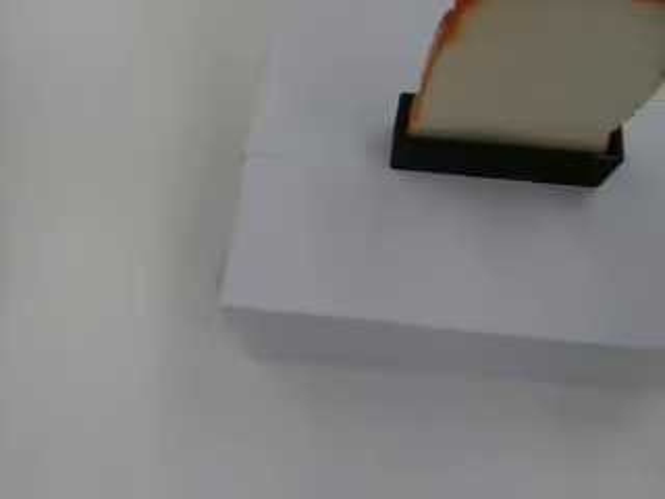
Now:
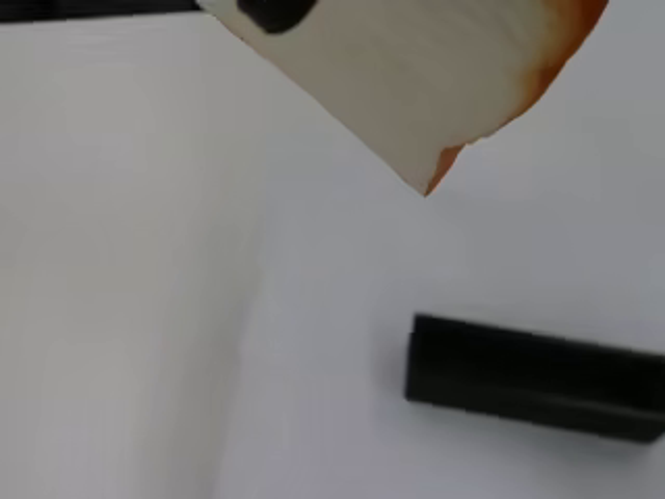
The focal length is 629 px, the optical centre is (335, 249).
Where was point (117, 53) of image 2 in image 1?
out of view
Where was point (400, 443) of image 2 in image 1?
[390, 204]
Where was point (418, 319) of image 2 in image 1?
[403, 95]
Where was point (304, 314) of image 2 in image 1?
[302, 106]
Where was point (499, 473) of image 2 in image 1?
[473, 220]
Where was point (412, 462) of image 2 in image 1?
[401, 217]
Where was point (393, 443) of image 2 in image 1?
[385, 204]
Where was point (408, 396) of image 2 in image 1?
[396, 165]
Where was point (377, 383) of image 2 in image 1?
[369, 158]
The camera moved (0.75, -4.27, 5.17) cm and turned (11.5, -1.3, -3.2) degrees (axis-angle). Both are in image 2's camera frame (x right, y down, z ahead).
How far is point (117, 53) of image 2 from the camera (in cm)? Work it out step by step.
Same point in image 1: out of view, so can't triangulate
Estimated depth ≈ 46.0 cm
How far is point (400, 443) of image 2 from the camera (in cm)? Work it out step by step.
Same point in image 1: (390, 204)
Lens distortion: small
With the camera's turn undone = (390, 204) rotated by (-11.5, 1.3, 3.2) degrees = (404, 334)
Disparity in y = 334 - 443 = -109 px
Pixels from centre = 334 - 249 = 85 px
Depth = (focal length * move down - pixels from centre * move ahead) / disparity = (629 * (-4.27) - 85 * 5.17) / (-109) = (-2685.83 - 439.45) / (-109) = -3125.28 / (-109) = 28.7 cm
